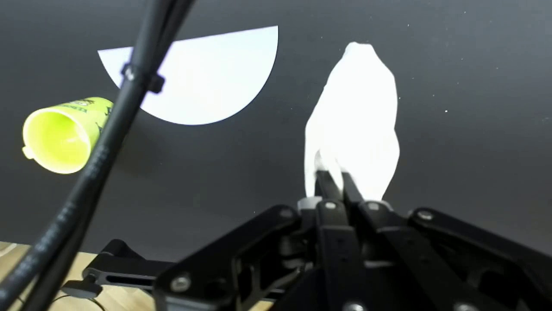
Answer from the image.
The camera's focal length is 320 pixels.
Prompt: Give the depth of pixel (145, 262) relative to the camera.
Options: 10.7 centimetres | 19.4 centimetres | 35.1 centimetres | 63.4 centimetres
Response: 35.1 centimetres

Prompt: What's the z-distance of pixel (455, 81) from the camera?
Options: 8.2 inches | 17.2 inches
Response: 17.2 inches

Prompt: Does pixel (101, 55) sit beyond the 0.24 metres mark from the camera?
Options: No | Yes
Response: Yes

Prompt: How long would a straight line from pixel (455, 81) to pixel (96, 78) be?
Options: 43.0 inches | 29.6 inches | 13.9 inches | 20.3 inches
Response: 20.3 inches

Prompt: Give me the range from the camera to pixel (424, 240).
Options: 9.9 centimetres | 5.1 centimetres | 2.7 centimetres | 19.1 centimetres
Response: 9.9 centimetres

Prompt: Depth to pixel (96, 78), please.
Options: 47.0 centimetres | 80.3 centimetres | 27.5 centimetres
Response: 47.0 centimetres

